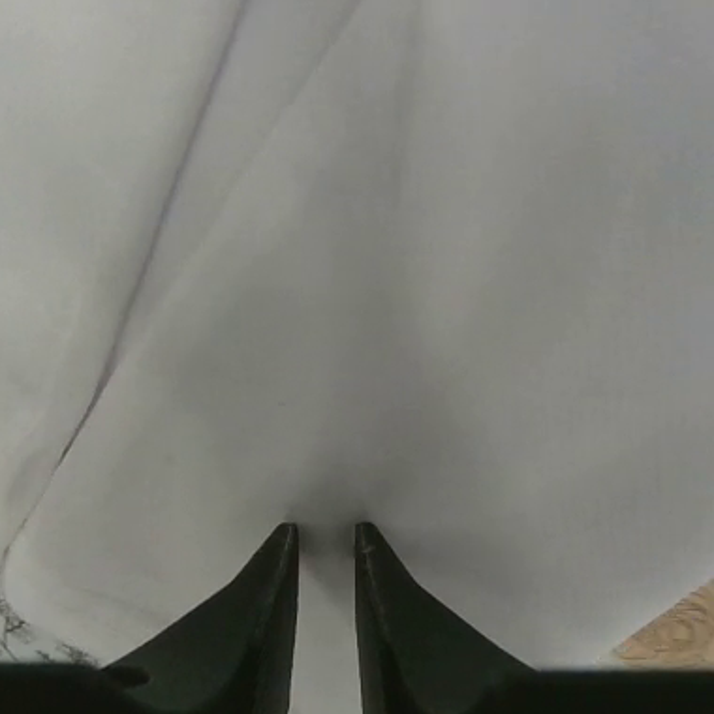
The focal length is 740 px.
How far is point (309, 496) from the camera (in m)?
0.15
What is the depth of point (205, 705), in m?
0.05
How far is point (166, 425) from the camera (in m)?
0.14
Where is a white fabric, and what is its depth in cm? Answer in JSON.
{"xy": [549, 294], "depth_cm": 11.5}
